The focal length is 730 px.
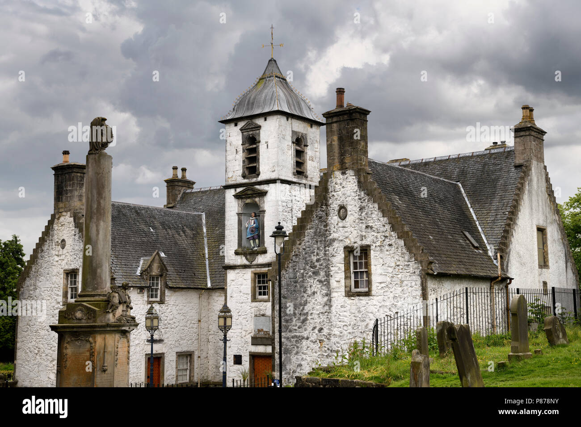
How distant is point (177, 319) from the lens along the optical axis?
119ft

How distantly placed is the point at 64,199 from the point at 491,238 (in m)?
20.1

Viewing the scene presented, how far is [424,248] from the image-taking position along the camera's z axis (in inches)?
925

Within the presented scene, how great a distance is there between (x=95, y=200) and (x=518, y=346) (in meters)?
10.6

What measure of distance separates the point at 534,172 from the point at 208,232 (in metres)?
18.5

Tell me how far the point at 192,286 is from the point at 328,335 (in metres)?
13.3

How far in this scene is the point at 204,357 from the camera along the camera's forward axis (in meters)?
37.2

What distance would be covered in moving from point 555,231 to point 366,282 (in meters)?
11.5

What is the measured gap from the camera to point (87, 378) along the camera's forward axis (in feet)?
51.3

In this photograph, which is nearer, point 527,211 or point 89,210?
point 89,210

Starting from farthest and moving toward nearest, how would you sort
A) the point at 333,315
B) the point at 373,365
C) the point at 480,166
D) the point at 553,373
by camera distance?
the point at 480,166
the point at 333,315
the point at 373,365
the point at 553,373

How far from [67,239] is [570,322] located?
22.6m

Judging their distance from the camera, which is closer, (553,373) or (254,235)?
(553,373)

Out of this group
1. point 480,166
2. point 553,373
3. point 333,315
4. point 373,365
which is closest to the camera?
point 553,373

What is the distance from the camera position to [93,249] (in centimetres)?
1631

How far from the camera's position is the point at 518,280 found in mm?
27625

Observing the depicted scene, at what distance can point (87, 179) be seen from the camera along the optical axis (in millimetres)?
16797

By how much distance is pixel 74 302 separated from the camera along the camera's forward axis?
53.7ft

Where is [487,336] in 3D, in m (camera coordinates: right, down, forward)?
(6.16, 3.86, 22.73)

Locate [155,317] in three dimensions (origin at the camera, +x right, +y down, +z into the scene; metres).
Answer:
(-5.61, 4.33, 30.16)

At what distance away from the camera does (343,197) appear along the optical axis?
83.1ft

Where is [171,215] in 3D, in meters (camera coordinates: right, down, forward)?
(-6.58, 0.09, 40.25)

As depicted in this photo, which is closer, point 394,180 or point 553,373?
point 553,373
